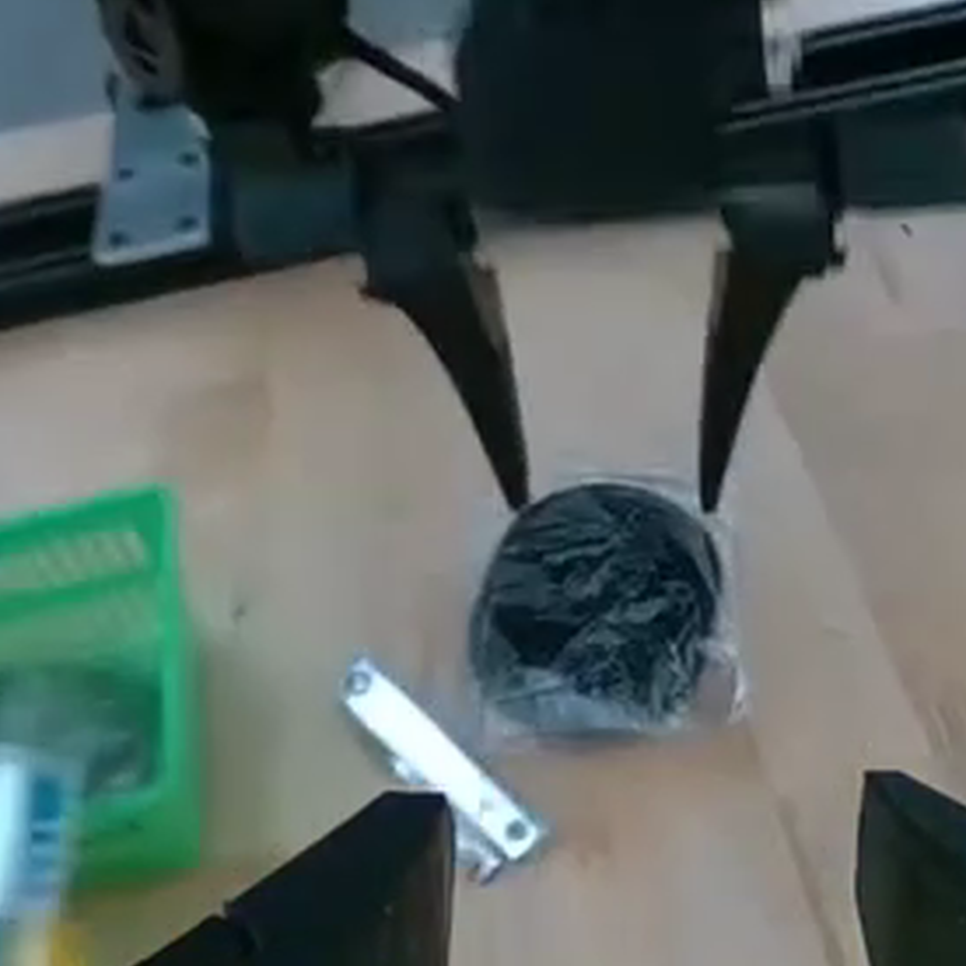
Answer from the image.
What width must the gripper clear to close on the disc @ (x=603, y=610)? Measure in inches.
~3.2 inches
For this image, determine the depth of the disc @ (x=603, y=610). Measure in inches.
~13.9 inches
